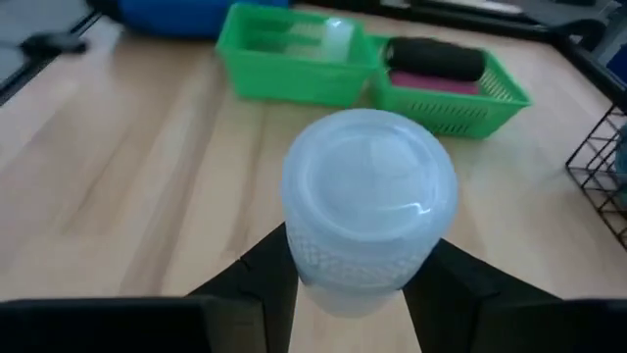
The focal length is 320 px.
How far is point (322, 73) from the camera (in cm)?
31.4
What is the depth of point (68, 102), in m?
0.292
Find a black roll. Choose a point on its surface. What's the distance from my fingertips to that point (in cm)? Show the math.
Where the fingertips would meet: pixel (346, 232), depth ~ 10.9 cm
Black roll: pixel (425, 57), depth ~ 32.8 cm
Forward = object depth - fingertip depth = 32.8 - 10.9 = 21.9 cm
Right of the fingertips ~ 10.4 cm
Down from the fingertips ~ -14.4 cm
Distance = sqrt(forward**2 + right**2 + down**2) = sqrt(21.9**2 + 10.4**2 + (-14.4)**2) = 28.2 cm
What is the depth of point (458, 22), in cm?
55.0
